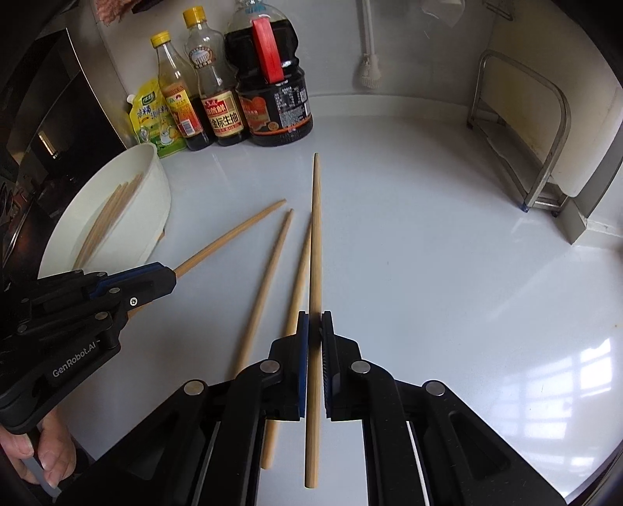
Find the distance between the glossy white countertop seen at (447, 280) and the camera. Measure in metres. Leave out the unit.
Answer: 0.187
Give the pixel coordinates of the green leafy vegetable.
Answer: Can't see any green leafy vegetable
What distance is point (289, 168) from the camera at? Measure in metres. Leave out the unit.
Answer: 0.291
